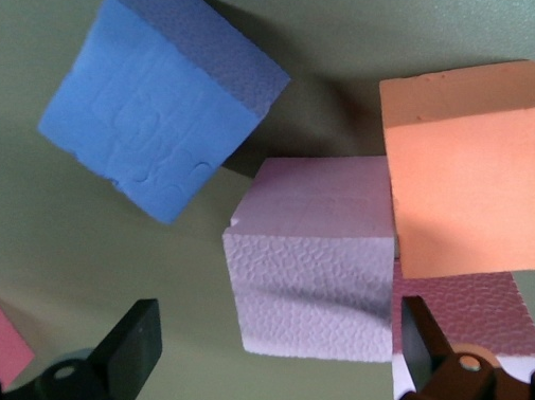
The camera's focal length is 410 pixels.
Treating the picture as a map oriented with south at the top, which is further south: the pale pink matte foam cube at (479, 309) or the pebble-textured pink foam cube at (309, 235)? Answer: the pebble-textured pink foam cube
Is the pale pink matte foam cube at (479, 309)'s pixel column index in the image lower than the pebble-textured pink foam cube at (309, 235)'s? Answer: no
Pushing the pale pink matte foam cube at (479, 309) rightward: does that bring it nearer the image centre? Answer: no
